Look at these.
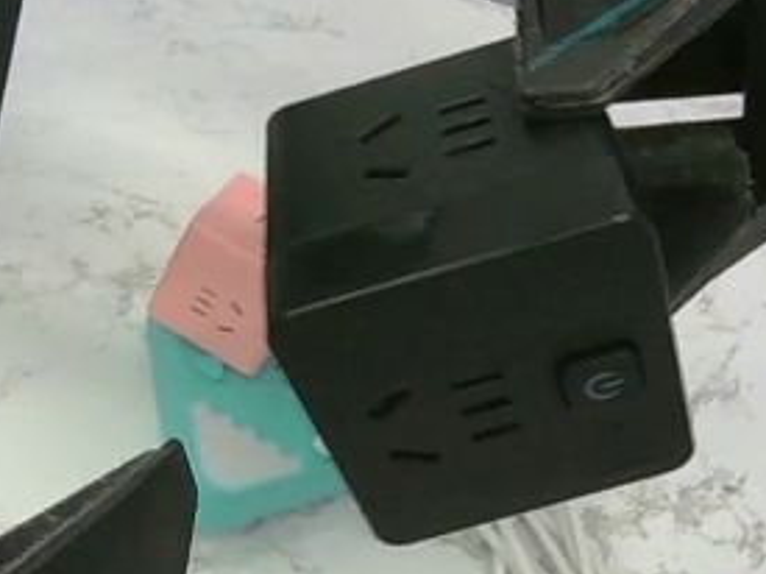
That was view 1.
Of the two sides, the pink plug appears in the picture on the left.
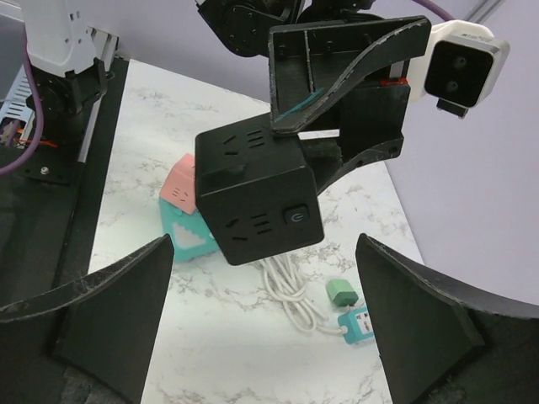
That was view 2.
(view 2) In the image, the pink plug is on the left.
